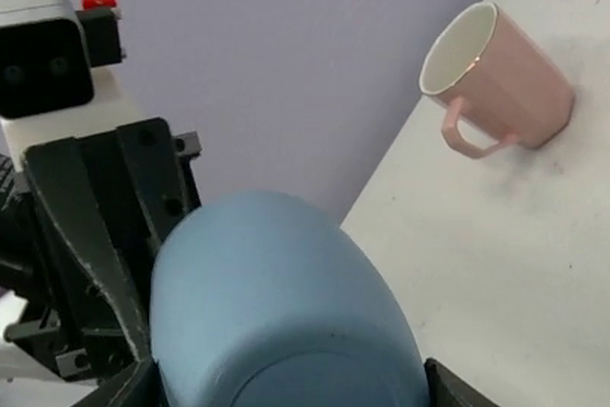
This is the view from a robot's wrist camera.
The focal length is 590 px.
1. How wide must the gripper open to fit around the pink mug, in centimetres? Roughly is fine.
My estimate is 12 cm.
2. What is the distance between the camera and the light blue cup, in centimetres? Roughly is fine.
Around 11 cm.
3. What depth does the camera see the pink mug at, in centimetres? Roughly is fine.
It's about 45 cm away.
